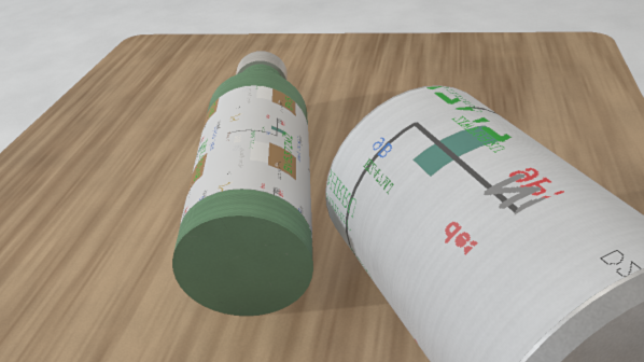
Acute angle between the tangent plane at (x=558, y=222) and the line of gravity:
82°
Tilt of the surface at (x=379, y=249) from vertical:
13°
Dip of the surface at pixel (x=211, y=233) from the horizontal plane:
90°
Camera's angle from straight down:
54°
